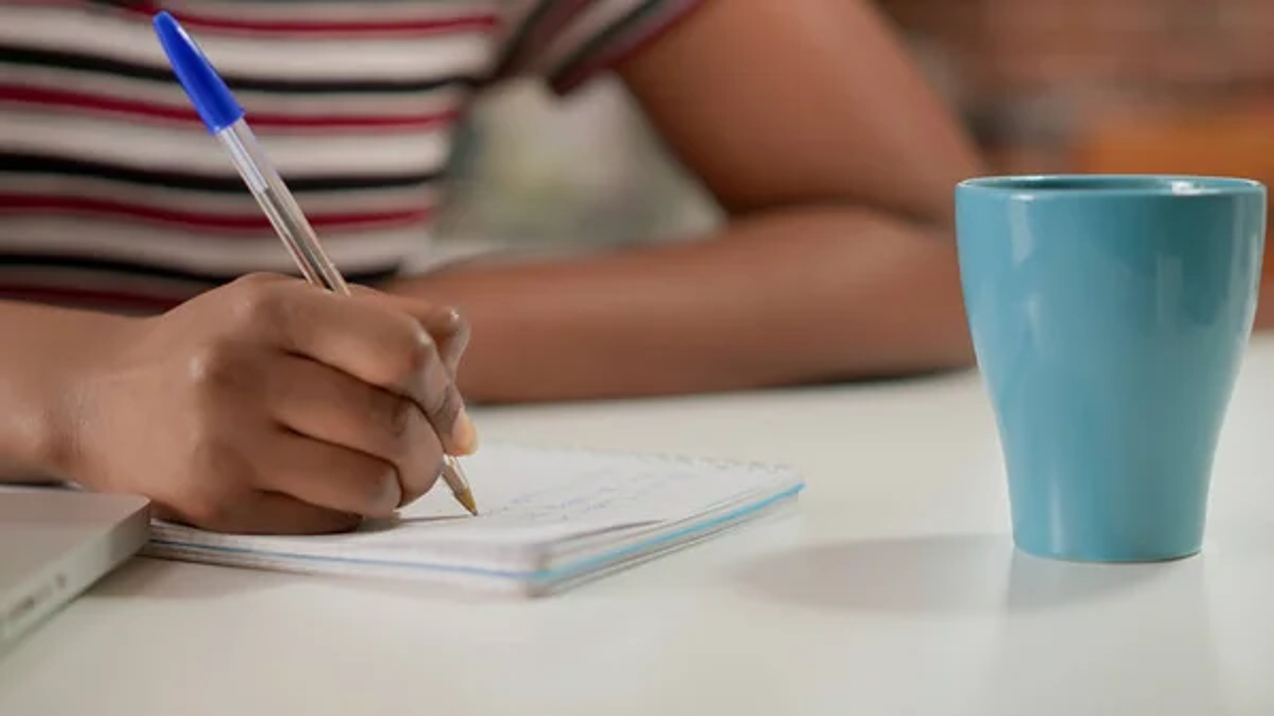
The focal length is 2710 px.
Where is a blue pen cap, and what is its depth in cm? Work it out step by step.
Pixel: (198, 75)
Opposite edges: (158, 15), (228, 126)
Size in pixels = sqrt((228 - 158)^2 + (126 - 15)^2) = 131 px
Actual size: about 3.4 cm
Depth = focal length * actual size / size in pixels = 2710 * 3.4 / 131 = 70.3 cm
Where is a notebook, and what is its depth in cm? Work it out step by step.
Pixel: (521, 521)
Opposite edges: (145, 553), (801, 483)
Size in pixels = sqrt((801 - 145)^2 + (553 - 483)^2) = 660 px
Actual size: about 16.9 cm
Depth = focal length * actual size / size in pixels = 2710 * 16.9 / 660 = 69.4 cm
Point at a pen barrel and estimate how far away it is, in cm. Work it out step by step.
Pixel: (281, 207)
Opposite edges: (228, 128), (342, 294)
Size in pixels = sqrt((342 - 228)^2 + (294 - 128)^2) = 201 px
Actual size: about 5.3 cm
Depth = focal length * actual size / size in pixels = 2710 * 5.3 / 201 = 71.5 cm
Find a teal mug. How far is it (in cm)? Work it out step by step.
Pixel: (1109, 349)
Opposite edges: (1109, 179), (1109, 557)
Size in pixels = 557 - 179 = 378 px
Actual size: about 9.1 cm
Depth = focal length * actual size / size in pixels = 2710 * 9.1 / 378 = 65.2 cm
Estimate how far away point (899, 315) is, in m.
1.022
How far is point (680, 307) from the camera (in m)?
1.025
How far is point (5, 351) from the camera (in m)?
0.743
